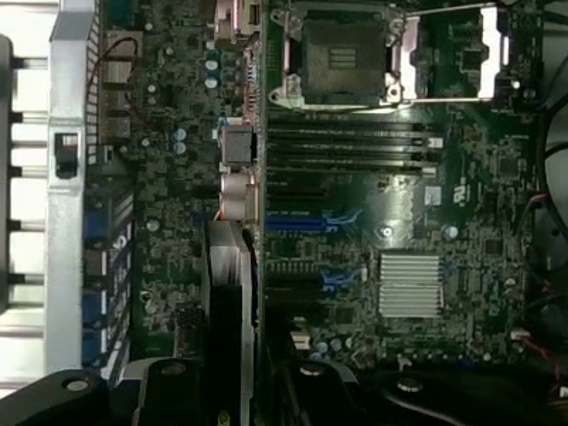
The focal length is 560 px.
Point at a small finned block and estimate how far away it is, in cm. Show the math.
Position in the image: (410, 282)
Edge pixels: (410, 252), (410, 317)
Size in pixels = 317 - 252 = 65 px
Actual size ≈ 4.6 cm
Depth = focal length * actual size / size in pixels = 560 * 4.6 / 65 = 39.6 cm
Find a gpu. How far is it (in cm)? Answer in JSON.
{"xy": [233, 279], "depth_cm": 13.7}
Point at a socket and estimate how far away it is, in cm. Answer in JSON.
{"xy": [343, 58], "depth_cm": 38.8}
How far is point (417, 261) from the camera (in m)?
0.391
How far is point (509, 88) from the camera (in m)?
0.388
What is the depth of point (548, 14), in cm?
39.6
